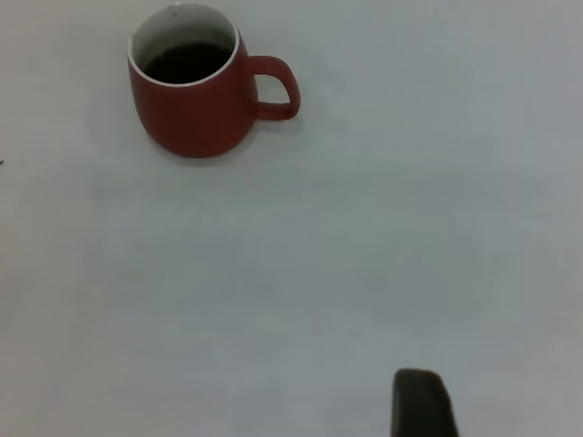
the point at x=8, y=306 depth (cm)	51.9
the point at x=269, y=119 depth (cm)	58.4
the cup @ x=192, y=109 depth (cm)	52.0
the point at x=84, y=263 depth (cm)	53.4
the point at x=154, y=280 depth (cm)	52.6
